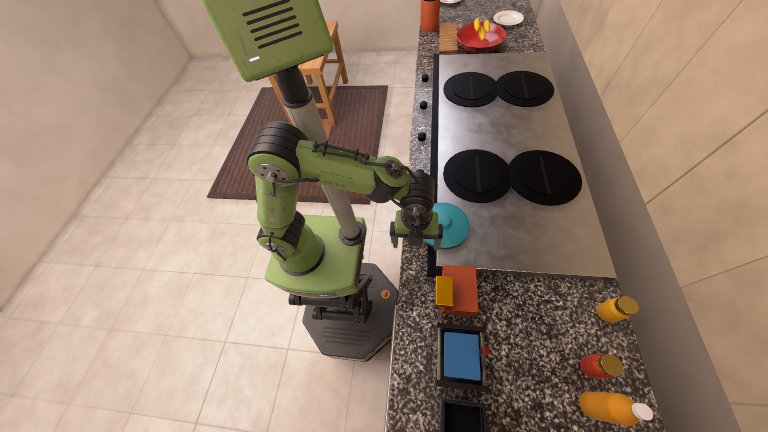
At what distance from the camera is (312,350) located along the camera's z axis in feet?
5.646

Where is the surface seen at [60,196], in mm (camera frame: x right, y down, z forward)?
(-2684, -162, 2349)

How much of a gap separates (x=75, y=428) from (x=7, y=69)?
2.476 meters

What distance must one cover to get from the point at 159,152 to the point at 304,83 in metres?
3.113

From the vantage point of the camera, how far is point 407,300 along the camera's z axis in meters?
0.910

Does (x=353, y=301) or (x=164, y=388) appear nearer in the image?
(x=353, y=301)

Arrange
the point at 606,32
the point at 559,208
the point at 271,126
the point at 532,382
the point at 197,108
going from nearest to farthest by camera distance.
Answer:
1. the point at 271,126
2. the point at 532,382
3. the point at 559,208
4. the point at 606,32
5. the point at 197,108

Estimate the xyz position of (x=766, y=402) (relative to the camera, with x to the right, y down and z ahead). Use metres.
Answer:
(0.870, 0.424, 0.644)

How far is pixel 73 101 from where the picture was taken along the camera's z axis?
7.897 ft

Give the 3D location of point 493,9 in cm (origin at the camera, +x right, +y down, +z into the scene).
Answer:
(68.5, -129.2, 177.2)

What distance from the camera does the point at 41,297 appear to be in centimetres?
207.3

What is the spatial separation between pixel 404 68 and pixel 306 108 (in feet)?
9.825

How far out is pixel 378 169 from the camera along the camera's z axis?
483 millimetres

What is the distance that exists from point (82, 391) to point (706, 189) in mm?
3114

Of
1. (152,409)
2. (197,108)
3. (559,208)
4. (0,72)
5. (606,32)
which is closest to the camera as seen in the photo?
(559,208)

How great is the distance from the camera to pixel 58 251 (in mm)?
2268

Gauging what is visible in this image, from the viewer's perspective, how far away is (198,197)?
242.2 centimetres

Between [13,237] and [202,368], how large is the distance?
183.6 cm

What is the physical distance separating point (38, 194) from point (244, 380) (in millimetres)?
2262

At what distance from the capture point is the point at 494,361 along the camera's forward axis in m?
0.802

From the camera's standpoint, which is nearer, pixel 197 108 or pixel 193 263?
pixel 193 263

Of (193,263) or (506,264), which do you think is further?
(193,263)

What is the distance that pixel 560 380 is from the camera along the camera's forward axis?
0.765 m
